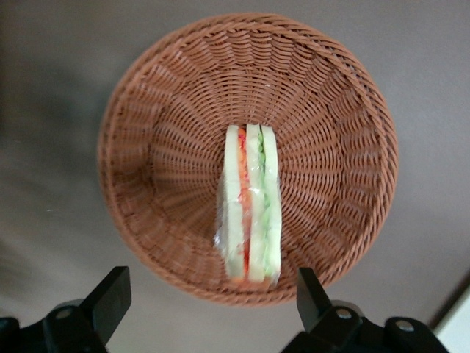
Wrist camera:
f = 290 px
From fingertips to the wrapped sandwich, what's the distance?
around 9.7 cm
what move, relative to the hand itself, reaches the reddish-brown wicker basket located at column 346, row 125
12.4 cm right / 8.6 cm up / 14.0 cm forward
